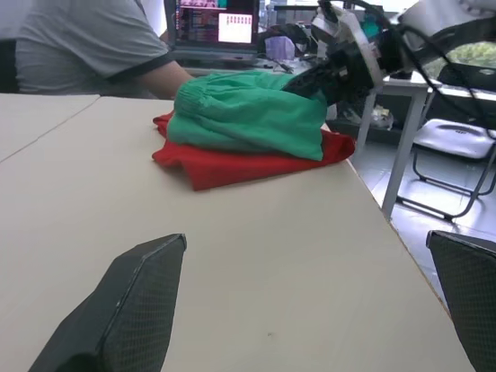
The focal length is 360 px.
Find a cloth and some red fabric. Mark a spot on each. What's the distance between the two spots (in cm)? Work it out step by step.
Cloth: pixel (243, 111), depth ≈ 39.7 cm
Red fabric: pixel (210, 168), depth ≈ 35.1 cm
Difference in the image plane ≈ 7.5 cm
Depth difference = 39.7 − 35.1 = 4.6 cm
Total distance = √(difference in the image plane² + depth difference²) = √(7.5² + 4.6²) = 8.8 cm
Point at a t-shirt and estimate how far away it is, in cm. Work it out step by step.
Position in the image: (79, 47)
Edges: (16, 48), (167, 48)
Span in the image = 167 − 16 = 151 px
Real span ≈ 34.2 cm
Distance from the camera = focal length × real span ÷ span in the image = 360 × 34.2 ÷ 151 = 81.5 cm
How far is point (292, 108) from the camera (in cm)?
40.4
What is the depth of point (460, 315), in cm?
8.5
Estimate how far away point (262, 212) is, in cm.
32.0
